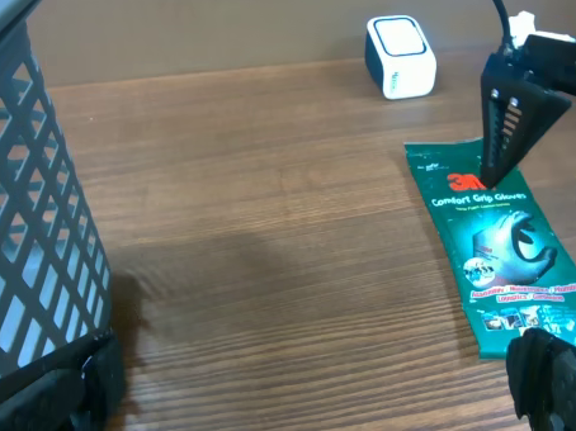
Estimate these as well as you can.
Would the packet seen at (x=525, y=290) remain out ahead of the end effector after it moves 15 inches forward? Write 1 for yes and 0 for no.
0
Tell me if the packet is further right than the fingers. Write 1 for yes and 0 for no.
1
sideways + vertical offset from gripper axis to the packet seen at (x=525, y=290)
right by 7.6 inches / down by 6.9 inches
